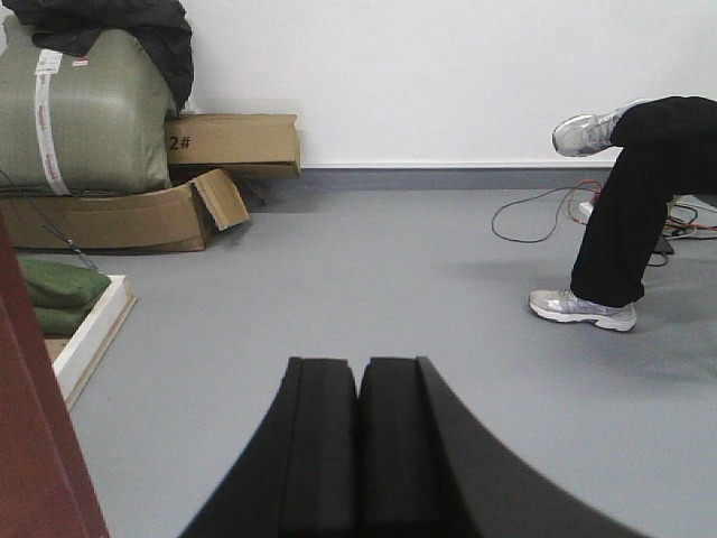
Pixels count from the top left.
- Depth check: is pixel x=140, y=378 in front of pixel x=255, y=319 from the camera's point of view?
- Yes.
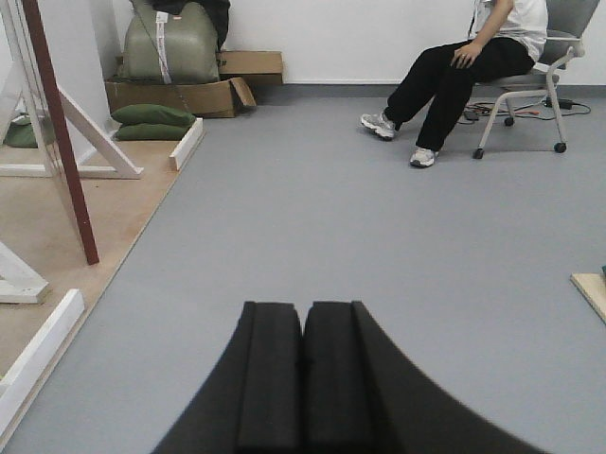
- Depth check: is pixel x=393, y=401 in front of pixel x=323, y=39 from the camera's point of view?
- Yes.
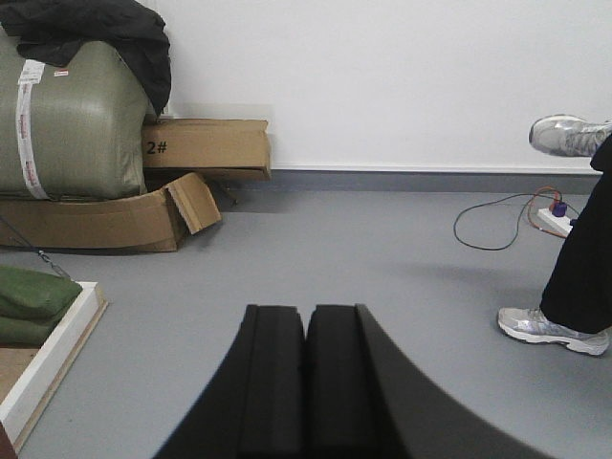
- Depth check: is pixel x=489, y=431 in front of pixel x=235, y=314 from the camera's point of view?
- Yes.
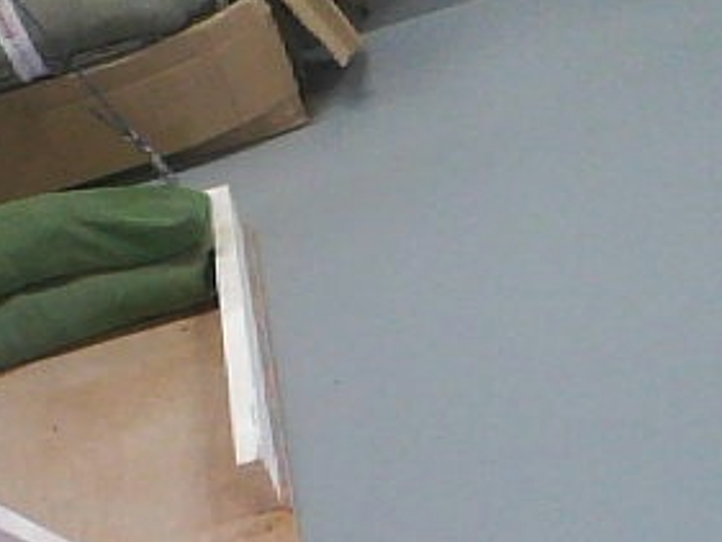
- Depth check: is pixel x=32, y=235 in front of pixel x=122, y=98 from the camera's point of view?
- Yes.
